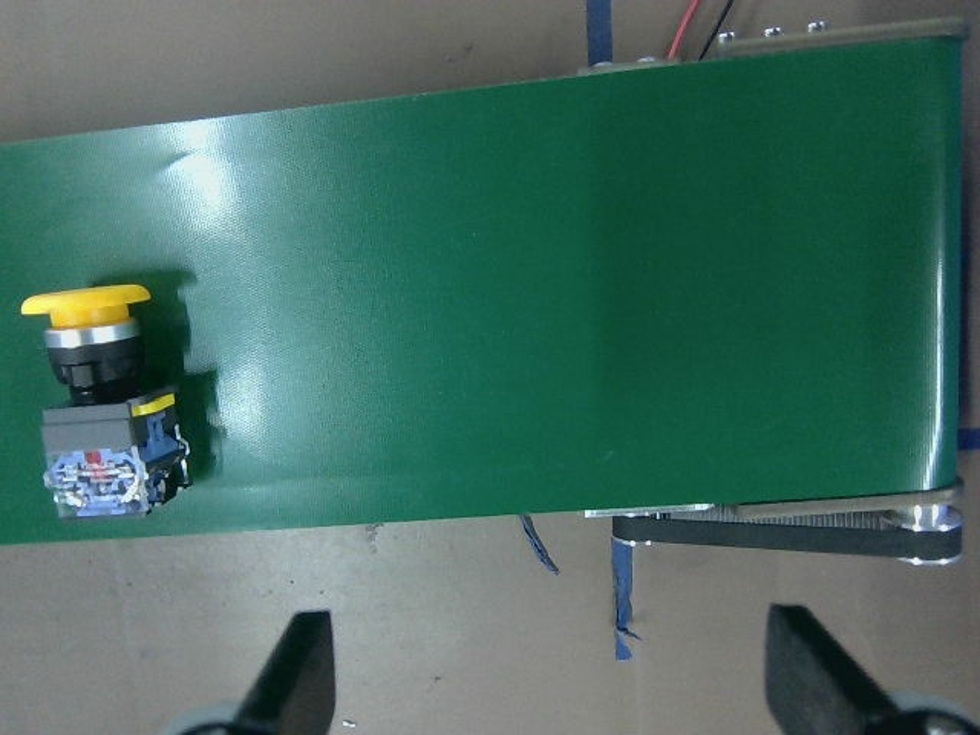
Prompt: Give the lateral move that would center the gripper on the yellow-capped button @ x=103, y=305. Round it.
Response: About 6in left, I think.

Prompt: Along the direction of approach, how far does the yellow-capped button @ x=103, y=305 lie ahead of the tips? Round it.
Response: Something like 4in.

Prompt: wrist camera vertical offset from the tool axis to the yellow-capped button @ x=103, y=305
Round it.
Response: Moving 3in up aligns it.

